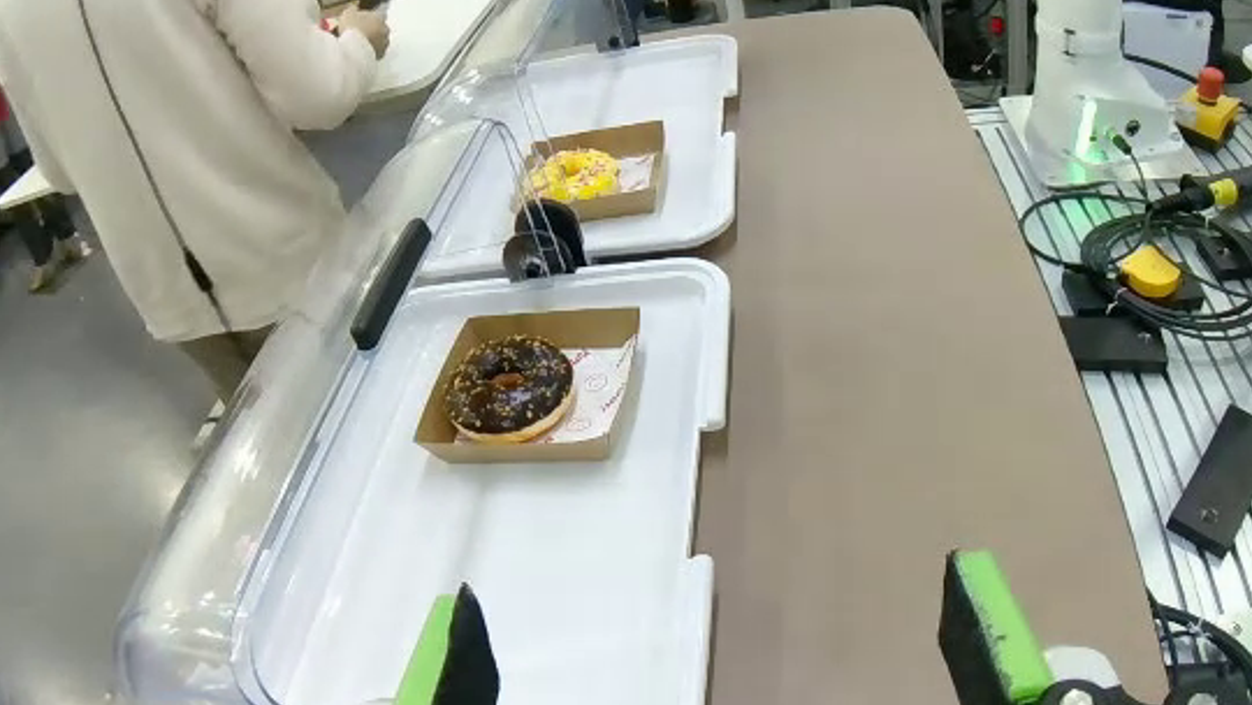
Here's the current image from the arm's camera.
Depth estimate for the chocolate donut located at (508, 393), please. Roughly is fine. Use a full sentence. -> The camera is separated from the chocolate donut located at (508, 393) by 23 inches.
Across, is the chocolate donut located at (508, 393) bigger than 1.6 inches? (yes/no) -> yes
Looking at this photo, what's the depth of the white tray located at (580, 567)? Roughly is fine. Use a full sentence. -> The range from the camera to the white tray located at (580, 567) is 19 inches.
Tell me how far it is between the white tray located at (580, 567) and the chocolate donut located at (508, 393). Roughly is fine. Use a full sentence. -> The segment joining the white tray located at (580, 567) and the chocolate donut located at (508, 393) has a length of 6 inches.
